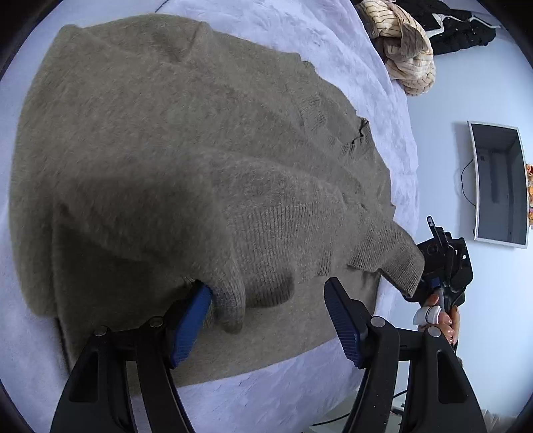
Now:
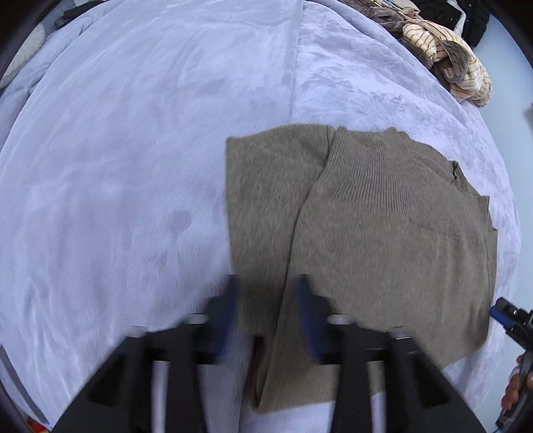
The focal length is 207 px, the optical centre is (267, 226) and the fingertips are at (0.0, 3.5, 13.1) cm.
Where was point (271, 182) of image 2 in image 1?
[84, 80]
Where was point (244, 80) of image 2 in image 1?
out of view
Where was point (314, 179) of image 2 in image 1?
[152, 75]
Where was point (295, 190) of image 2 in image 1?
[114, 89]
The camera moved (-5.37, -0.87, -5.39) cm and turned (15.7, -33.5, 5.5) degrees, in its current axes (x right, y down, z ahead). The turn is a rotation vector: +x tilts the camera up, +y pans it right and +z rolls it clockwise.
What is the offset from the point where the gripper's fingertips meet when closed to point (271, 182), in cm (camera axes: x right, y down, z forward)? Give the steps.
Match in image 1: (84, 80)
Lens distortion: too large to triangulate
Estimated depth ~ 16.7 cm
Right of the camera = (x - centre x) * depth / focal length = (271 - 267) * 16.7 / 207 = 0.3 cm
Down from the camera = (y - centre y) * depth / focal length = (182 - 226) * 16.7 / 207 = -3.5 cm
Offset = (right, down, depth) - fingertips = (0.3, -3.5, 16.7) - (0.0, 3.5, 13.1) = (0.3, -7.0, 3.6) cm
Between the fingers? no
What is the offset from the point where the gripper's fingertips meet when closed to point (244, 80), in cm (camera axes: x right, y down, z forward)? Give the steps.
Match in image 1: out of view, so can't triangulate
Estimated depth ~ 18.9 cm
Right of the camera ~ -2.6 cm
Down from the camera ~ -16.4 cm
Offset = (right, down, depth) - fingertips = (-2.6, -16.4, 18.9) - (0.0, 3.5, 13.1) = (-2.6, -19.9, 5.8) cm
Between the fingers? no
